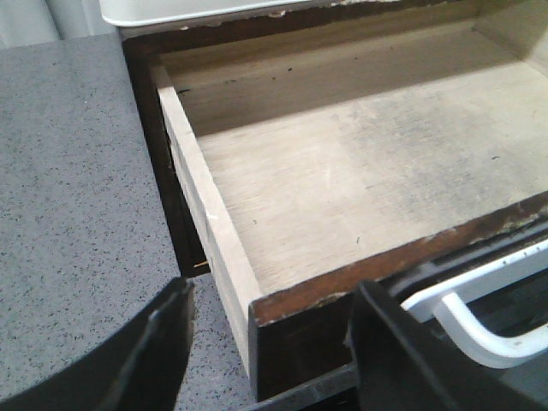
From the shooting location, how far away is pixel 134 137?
0.500 m

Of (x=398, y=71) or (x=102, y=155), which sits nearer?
(x=398, y=71)

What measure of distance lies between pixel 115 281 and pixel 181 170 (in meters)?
0.174

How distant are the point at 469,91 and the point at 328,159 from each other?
0.466ft

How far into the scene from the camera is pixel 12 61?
625 mm

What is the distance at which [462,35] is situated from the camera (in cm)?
39.2

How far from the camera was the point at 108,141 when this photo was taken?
49.3 cm

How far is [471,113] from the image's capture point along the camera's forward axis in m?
0.327

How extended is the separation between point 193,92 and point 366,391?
0.867ft

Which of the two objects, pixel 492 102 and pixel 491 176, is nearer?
pixel 491 176

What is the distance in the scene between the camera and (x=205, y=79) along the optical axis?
1.026 ft

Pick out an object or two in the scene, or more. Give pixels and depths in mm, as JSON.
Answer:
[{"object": "bare pale floor", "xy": [368, 171], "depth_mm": 288}, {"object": "white rounded bar", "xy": [463, 329], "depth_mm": 165}]

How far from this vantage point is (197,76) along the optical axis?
0.308 meters

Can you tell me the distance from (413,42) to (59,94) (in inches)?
17.60

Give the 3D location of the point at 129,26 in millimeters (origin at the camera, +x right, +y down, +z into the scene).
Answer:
(-74, -83, 218)

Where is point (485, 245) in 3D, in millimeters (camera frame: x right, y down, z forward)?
(81, 22, 164)

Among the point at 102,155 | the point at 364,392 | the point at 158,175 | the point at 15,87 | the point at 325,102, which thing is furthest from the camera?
the point at 15,87

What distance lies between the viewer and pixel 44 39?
66.6 cm
